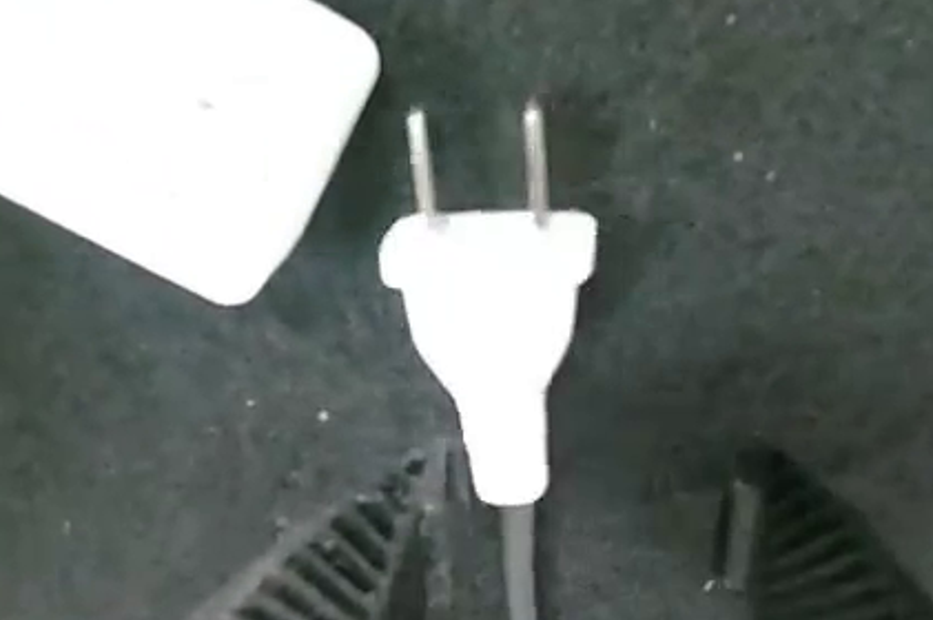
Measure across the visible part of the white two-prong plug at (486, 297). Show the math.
Real span ~ 2.3 cm
Edges: (382, 276), (575, 316)
Apparent span = sqrt((575 - 382)**2 + (316 - 276)**2) = 197 px
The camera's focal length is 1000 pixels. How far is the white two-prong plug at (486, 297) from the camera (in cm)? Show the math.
Distance from the camera = focal length * real span / apparent span = 1000 * 2.3 / 197 = 11.7 cm
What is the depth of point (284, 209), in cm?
10.7
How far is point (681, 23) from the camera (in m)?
0.111
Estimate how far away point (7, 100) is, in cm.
10.1
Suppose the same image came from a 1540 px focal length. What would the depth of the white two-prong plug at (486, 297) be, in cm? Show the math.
Distance from the camera = focal length * real span / apparent span = 1540 * 2.3 / 197 = 18.0 cm
